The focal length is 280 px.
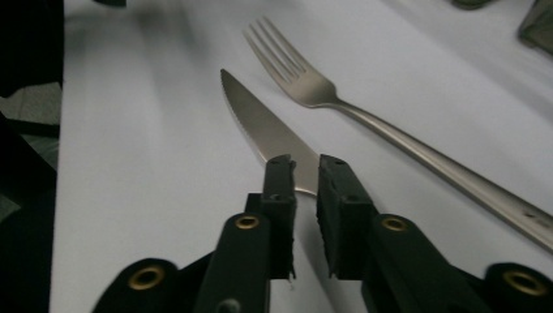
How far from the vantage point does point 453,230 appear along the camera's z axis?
0.362 ft

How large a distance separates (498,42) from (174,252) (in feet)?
0.660

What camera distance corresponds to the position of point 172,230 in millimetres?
135

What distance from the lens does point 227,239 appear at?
6.2cm

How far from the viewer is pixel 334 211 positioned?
77mm

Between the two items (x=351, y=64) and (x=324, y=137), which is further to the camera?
(x=351, y=64)

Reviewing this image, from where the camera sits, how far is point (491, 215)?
0.110 meters

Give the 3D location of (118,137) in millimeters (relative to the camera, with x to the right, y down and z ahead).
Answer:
(-98, -12, 175)

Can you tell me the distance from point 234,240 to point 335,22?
0.179m

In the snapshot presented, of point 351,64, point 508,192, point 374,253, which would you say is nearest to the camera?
point 374,253

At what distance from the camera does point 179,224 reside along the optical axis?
0.136m

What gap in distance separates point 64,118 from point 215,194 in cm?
13.7

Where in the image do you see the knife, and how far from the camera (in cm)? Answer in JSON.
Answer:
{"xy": [268, 131], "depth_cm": 15.1}

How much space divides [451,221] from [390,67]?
0.092 metres

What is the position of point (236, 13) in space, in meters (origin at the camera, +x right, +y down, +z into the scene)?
(-0.031, -0.113, 0.224)

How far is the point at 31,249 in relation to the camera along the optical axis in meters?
0.216

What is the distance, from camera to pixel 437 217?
114mm

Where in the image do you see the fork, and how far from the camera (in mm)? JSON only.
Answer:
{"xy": [307, 84], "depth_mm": 167}

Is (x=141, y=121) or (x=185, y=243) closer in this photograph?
(x=185, y=243)
